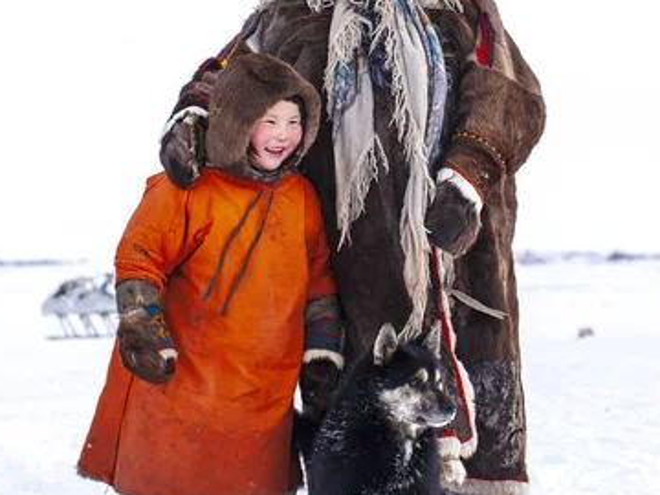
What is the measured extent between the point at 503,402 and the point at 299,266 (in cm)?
78

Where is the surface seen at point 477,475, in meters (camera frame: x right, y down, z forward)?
(0.47, 0.73, 2.96)

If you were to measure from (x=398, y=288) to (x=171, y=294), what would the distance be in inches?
27.7

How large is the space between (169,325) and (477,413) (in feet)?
3.30

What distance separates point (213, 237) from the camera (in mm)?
2842

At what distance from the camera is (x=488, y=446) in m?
2.95

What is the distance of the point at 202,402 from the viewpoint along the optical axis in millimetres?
2833

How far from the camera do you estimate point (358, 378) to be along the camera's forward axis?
2714 mm

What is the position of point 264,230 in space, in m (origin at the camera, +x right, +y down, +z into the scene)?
(-0.20, -0.05, 2.86)

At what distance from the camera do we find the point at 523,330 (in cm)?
1700

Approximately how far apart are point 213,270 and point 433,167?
29.9 inches

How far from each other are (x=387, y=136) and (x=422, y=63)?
0.25 m

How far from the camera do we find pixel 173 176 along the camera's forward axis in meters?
2.79

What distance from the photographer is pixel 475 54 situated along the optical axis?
3057mm

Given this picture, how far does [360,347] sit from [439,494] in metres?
0.53

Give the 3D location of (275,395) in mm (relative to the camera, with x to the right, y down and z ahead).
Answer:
(-165, 453, 2886)

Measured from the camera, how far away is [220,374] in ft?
9.29

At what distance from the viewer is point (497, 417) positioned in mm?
2955
